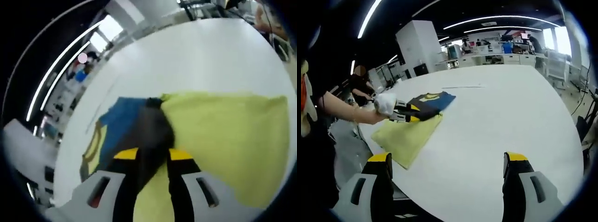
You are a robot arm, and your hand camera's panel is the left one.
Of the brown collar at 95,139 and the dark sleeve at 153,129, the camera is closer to the dark sleeve.
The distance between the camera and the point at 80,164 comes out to 0.23 metres.
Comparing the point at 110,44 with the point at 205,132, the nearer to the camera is the point at 205,132.
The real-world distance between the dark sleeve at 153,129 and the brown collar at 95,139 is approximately 0.20 metres.
